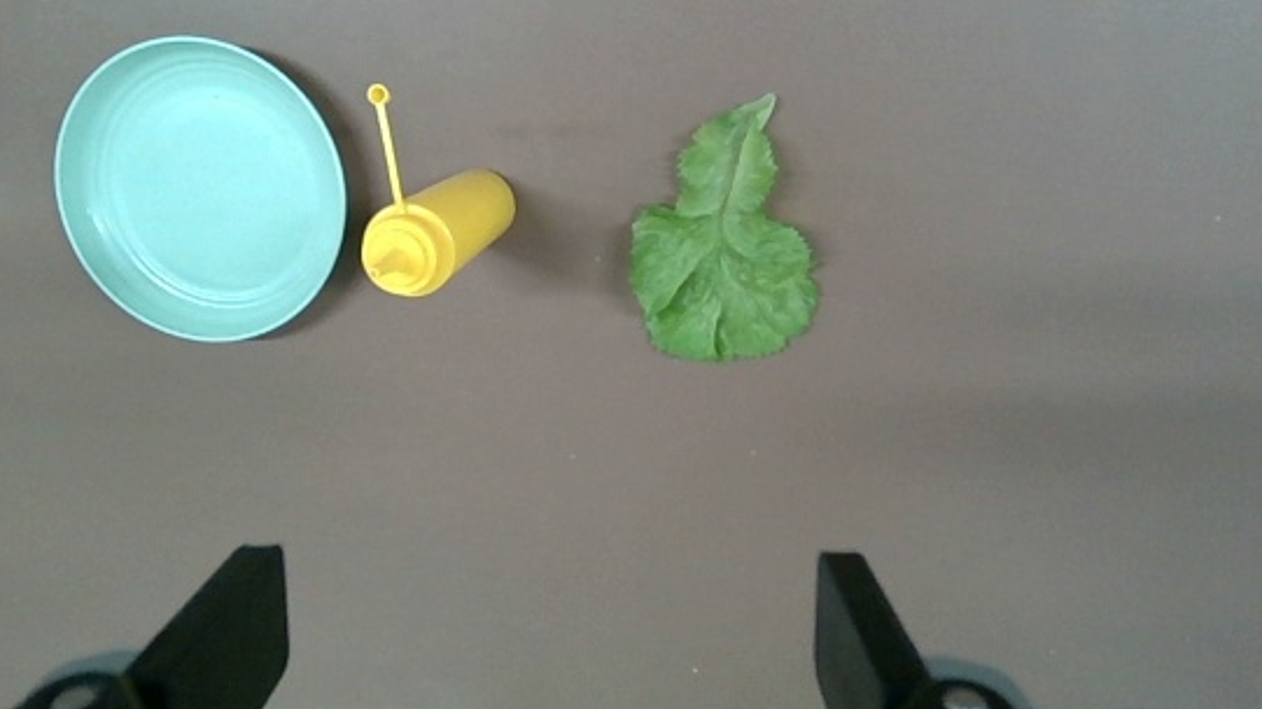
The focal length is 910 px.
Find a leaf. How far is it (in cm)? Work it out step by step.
Pixel: (719, 274)
Edges: (692, 143), (742, 357)
Apparent size = √((742 − 692)² + (357 − 143)²) = 220 px
Actual size ≈ 14.1 cm
Distance from the camera = focal length × actual size ÷ apparent size = 910 × 14.1 ÷ 220 = 58.3 cm
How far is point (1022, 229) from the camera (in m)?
0.548
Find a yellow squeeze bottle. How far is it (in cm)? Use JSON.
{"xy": [423, 239], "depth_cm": 43.6}
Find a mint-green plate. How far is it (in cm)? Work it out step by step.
Pixel: (197, 159)
Edges: (201, 38), (201, 339)
Apparent size = 339 − 38 = 301 px
Actual size ≈ 19.7 cm
Distance from the camera = focal length × actual size ÷ apparent size = 910 × 19.7 ÷ 301 = 59.6 cm
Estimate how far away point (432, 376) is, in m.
0.612
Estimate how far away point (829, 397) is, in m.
0.584
